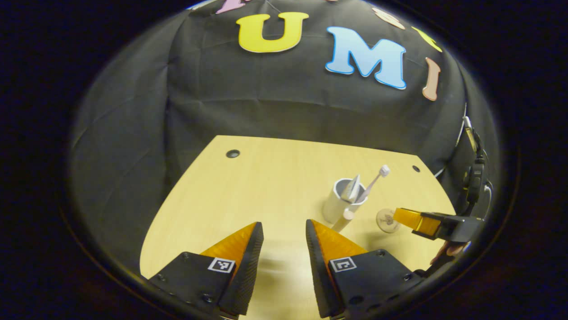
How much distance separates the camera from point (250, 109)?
Approximately 665mm
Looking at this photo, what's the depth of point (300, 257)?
Approximately 242mm
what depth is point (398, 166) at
Approximately 535mm
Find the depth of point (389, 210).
Approximately 337mm
